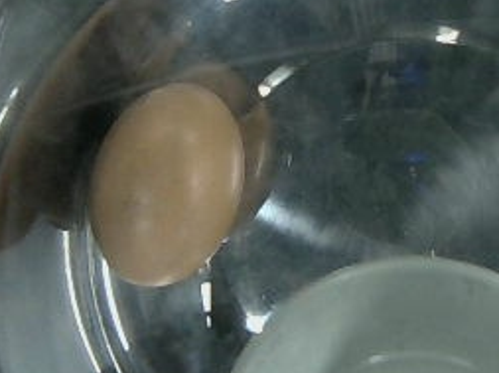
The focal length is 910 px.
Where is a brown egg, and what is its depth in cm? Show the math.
Pixel: (168, 176)
Edge pixels: (166, 85), (166, 283)
Size in the image = 283 - 85 = 198 px
Actual size ≈ 5.5 cm
Depth = focal length · actual size / size in the image = 910 · 5.5 / 198 = 25.3 cm
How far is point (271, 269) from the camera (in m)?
0.284
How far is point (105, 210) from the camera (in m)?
0.248
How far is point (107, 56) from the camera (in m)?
0.228
